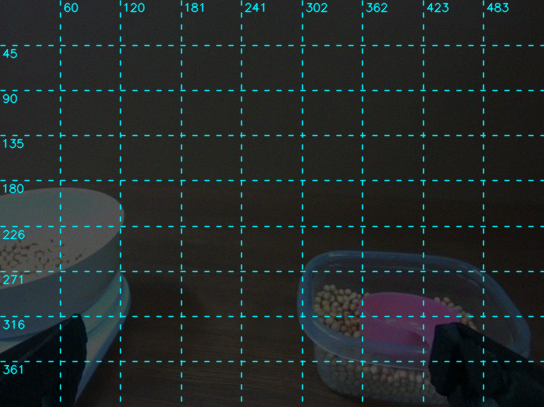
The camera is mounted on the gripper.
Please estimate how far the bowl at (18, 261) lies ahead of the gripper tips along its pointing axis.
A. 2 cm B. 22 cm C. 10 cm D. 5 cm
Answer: B
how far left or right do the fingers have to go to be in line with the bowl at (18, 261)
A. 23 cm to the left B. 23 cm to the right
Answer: A
